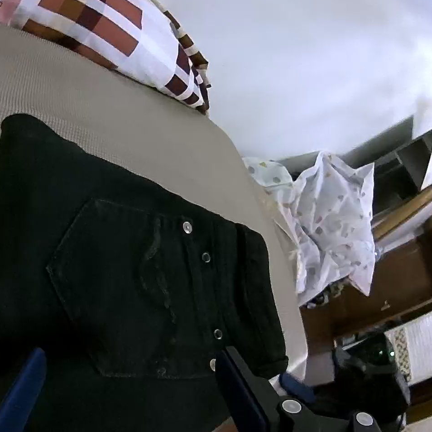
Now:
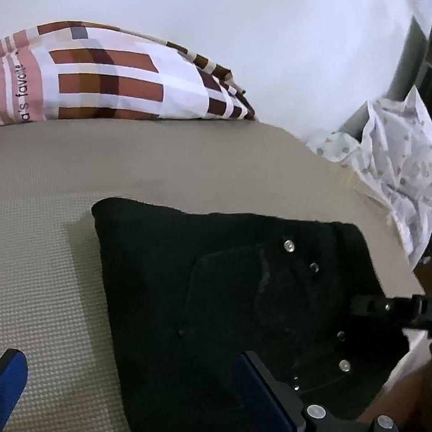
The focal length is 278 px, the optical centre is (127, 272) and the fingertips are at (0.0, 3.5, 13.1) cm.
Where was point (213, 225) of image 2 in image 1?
[114, 177]
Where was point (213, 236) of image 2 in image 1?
[112, 187]
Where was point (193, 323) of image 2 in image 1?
[65, 262]
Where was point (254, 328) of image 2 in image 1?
[134, 293]
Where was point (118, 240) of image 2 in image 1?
[16, 156]
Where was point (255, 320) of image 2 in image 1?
[136, 285]
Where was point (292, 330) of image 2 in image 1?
[171, 309]
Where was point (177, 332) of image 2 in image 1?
[45, 266]
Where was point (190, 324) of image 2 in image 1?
[62, 262]
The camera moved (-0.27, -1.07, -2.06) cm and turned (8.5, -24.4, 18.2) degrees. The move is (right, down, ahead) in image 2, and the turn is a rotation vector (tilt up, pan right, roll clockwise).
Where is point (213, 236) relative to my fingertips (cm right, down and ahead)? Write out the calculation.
Match in image 1: (112, 187)
Lens distortion: small
Corrected for the turn = (112, 187) rotated by (-8.5, 24.4, -18.2) degrees = (211, 217)
Disparity in y = 217 - 236 = -19 px
Pixels from centre = 217 - 272 = -55 px
Depth = (focal length · move down - pixels from centre · move ahead) / disparity = (278 · (-1.07) - (-55) · (-2.06)) / (-19) = (-297.46 - 113.3) / (-19) = -410.76 / (-19) = 21.6 cm
Right of the camera ≈ 7.0 cm
Down from the camera ≈ -2.9 cm
Offset = (right, down, depth) - fingertips = (7.0, -2.9, 21.6) - (0.0, 3.5, 13.1) = (7.0, -6.4, 8.5) cm
If I closed now, would that point be between the fingertips? no
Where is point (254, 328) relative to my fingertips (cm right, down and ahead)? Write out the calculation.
Match in image 1: (134, 293)
Lens distortion: too large to triangulate
Estimated depth ≈ 17.3 cm
Right of the camera ≈ 8.6 cm
Down from the camera ≈ 3.9 cm
Offset = (right, down, depth) - fingertips = (8.6, 3.9, 17.3) - (0.0, 3.5, 13.1) = (8.6, 0.4, 4.2) cm
If I closed now, would that point be between the fingertips? no
